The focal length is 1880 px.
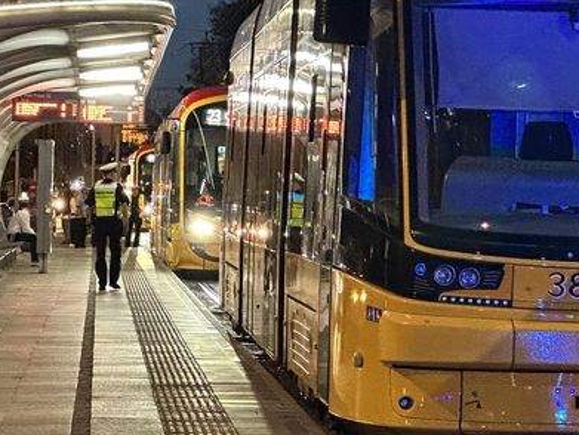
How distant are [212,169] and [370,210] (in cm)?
2376

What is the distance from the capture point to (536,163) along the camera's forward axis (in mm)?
10355

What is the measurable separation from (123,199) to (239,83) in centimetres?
1012

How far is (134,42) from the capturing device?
87.6 ft

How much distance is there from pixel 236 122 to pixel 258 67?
2.68 metres

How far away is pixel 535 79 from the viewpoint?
10.4 metres

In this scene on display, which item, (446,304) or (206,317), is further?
(206,317)

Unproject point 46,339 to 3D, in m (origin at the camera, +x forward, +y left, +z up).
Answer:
(20.22, 2.59, -1.30)

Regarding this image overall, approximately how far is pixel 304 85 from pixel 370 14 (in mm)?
2678

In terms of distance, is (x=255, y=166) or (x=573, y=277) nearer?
(x=573, y=277)

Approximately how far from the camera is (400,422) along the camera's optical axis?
33.3 ft

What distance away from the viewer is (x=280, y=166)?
14.6 metres

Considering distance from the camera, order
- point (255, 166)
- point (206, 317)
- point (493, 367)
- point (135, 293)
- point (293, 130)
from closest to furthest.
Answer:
point (493, 367) → point (293, 130) → point (255, 166) → point (206, 317) → point (135, 293)

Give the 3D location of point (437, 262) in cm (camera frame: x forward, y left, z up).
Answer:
(1019, -80, -25)

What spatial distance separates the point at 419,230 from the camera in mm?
10261

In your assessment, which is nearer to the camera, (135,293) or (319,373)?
(319,373)

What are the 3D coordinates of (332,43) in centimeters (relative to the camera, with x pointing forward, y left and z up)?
(1061, -24, 98)

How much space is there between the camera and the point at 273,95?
15858mm

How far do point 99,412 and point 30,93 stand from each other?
22.4 metres

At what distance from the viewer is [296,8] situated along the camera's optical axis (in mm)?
14412

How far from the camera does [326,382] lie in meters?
11.2

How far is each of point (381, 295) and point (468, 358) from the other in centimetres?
62

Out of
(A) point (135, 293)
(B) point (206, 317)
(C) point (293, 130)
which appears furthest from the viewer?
(A) point (135, 293)
